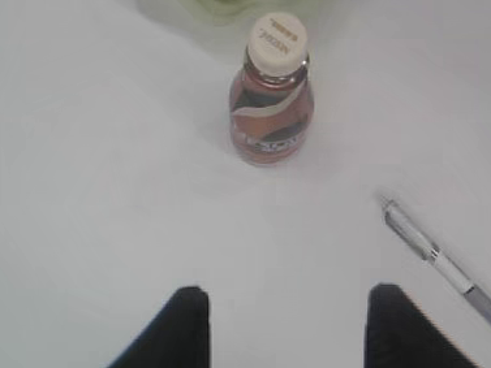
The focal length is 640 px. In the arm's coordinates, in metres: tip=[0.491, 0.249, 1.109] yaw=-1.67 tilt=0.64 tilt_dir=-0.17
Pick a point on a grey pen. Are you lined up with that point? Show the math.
Grey pen: pixel (396, 217)
Spot straight below the gripper: (252, 337)
Offset right in the image ~ 0.105 m
Offset up in the image ~ 0.087 m
Image right, in the arm's axes = (cos(yaw), sin(yaw)) = (cos(-1.67), sin(-1.67)) = (-0.099, -0.995)
Image up, in the arm's axes = (-sin(yaw), cos(yaw)) = (0.995, -0.099)
Move = offset right * image right + offset up * image up = 0.105 * (-0.099, -0.995) + 0.087 * (0.995, -0.099) = (0.076, -0.113) m
Target = tip + move = (0.491, 0.249) + (0.076, -0.113) = (0.567, 0.136) m
Length of the move = sqrt(0.076**2 + (-0.113)**2) = 0.136 m
Lined up (within 0.02 m)? 0.136 >= 0.02, so no
